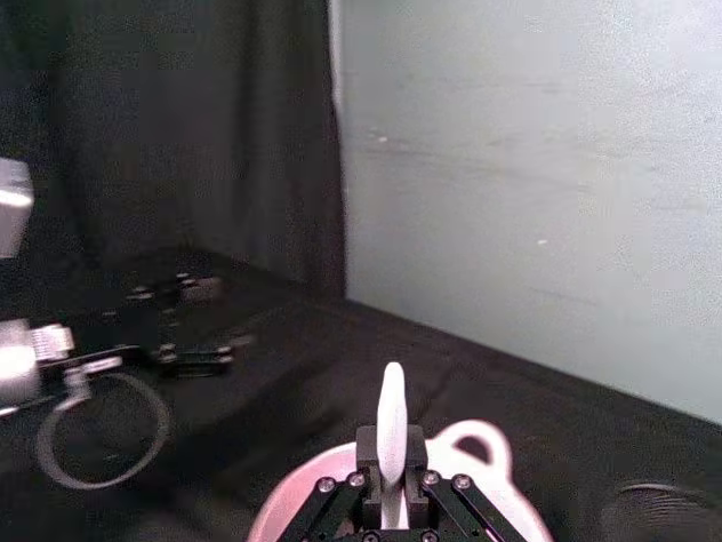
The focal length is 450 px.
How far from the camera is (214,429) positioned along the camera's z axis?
41.9 centimetres

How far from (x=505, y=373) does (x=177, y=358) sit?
336mm

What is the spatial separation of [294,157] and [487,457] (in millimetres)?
687

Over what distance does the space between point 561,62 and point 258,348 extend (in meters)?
0.593

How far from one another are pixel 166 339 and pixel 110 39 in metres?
0.553

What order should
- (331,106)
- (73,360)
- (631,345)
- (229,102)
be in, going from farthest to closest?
(331,106) > (229,102) > (631,345) > (73,360)

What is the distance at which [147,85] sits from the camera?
716mm

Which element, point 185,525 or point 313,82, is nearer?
point 185,525

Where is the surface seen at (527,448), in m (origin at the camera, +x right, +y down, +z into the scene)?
(0.148, 0.159, 0.400)

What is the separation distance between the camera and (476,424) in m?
0.322

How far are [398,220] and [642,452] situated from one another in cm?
61.3

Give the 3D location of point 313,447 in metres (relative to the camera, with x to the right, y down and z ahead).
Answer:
(-0.042, 0.157, 0.398)

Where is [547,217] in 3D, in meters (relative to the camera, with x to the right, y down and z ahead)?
(0.312, -0.089, 0.750)

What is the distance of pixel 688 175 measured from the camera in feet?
2.045

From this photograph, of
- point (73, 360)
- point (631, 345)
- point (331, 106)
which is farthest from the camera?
point (331, 106)

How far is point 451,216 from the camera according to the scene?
0.849 metres

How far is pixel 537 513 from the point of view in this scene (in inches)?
13.62

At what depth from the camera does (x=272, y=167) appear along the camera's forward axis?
895 millimetres

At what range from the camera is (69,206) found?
2.297ft

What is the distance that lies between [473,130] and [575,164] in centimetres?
17.4

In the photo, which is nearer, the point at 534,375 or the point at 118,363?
the point at 118,363

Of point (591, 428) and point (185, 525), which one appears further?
point (591, 428)

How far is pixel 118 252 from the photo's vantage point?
0.777 meters
